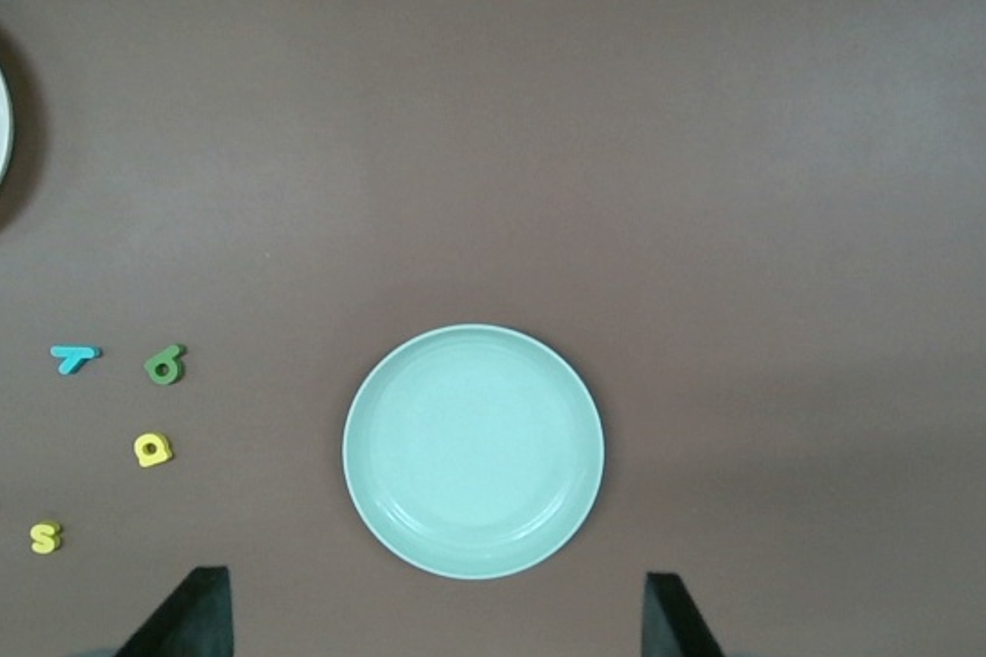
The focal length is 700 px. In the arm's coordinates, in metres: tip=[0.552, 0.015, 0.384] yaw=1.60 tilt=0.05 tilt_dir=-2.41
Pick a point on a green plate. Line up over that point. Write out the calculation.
Green plate: pixel (474, 447)
Going straight down, the gripper lands at: (487, 372)
Gap right in the image ≈ -0.011 m
Gap up in the image ≈ -0.061 m
Image right, in the arm's axes = (cos(yaw), sin(yaw)) = (cos(1.60), sin(1.60)) = (-0.029, 1.000)
Image up, in the arm's axes = (-sin(yaw), cos(yaw)) = (-1.000, -0.029)
Move = gap right × image right + gap up × image up = -0.011 × (-0.029, 1.000) + (-0.061) × (-1.000, -0.029) = (0.061, -0.009) m
Goal = tip + move = (0.552, 0.015) + (0.061, -0.009) = (0.613, 0.006) m
Distance to move = √(0.061² + (-0.009)²) = 0.062 m
Lined up to begin with (within 0.02 m)? 0.062 ≥ 0.02, so no
